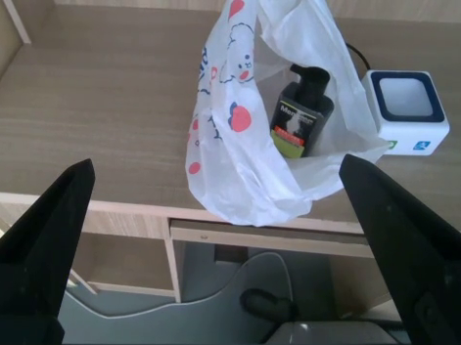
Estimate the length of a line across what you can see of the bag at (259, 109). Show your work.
True span: about 24.3 cm
Edges: (188, 139), (354, 70)
Span in the image = sqrt((354 - 188)^2 + (139 - 70)^2) = 180 px
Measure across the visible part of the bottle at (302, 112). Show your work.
True span: about 6.1 cm
Edges: (278, 103), (325, 121)
Span in the image = sqrt((325 - 278)^2 + (121 - 103)^2) = 50 px
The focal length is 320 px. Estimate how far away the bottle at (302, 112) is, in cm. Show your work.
Distance from the camera = focal length * true span / span in the image = 320 * 6.1 / 50 = 39.0 cm
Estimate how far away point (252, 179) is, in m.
0.338
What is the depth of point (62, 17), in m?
0.667
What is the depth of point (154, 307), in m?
1.018
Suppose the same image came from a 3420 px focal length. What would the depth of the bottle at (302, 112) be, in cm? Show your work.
Distance from the camera = focal length * true span / span in the image = 3420 * 6.1 / 50 = 417.2 cm
